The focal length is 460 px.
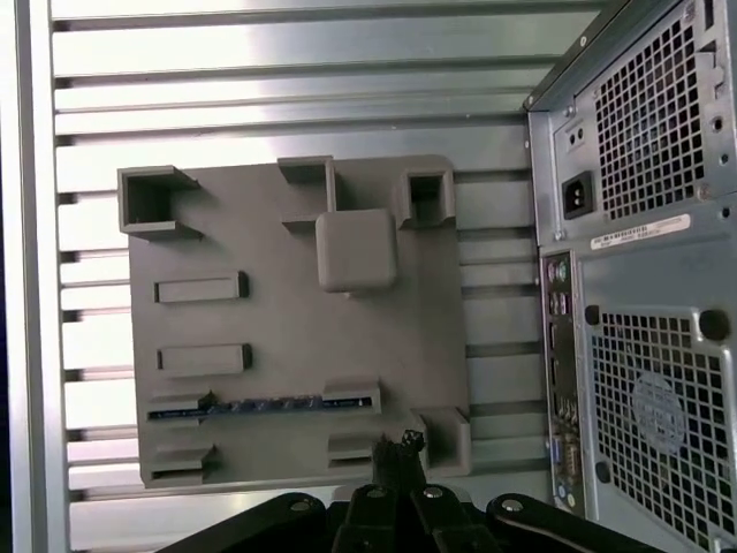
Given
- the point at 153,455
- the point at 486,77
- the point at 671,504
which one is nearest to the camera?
the point at 671,504

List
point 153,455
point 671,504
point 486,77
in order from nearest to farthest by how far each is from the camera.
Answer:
point 671,504 < point 153,455 < point 486,77

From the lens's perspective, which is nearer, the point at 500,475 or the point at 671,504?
the point at 671,504

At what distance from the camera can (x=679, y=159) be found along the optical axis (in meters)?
0.174

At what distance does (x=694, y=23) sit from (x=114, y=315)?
34.0 cm

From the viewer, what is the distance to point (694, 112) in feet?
0.543

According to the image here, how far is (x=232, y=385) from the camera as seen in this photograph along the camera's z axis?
0.298m

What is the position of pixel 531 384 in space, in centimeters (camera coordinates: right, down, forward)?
(11.2, 6.9, 30.9)

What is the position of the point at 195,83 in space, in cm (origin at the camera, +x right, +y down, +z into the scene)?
(-11.8, -13.7, 31.2)

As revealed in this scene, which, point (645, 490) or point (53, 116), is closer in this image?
point (645, 490)

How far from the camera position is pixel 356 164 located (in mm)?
305

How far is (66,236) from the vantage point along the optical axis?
305 mm

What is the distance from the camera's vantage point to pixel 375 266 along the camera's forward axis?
163 mm

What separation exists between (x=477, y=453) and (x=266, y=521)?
0.778ft

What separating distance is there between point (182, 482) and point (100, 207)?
0.614ft

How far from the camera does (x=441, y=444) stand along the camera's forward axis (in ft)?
0.938

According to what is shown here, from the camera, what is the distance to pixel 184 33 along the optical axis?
313 millimetres

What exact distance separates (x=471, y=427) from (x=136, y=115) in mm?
312

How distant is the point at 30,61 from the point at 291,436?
0.310 m

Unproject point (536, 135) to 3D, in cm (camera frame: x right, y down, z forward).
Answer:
(11.4, -9.9, 30.6)

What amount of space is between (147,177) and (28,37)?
151 millimetres

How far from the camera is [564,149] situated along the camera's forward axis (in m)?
0.288
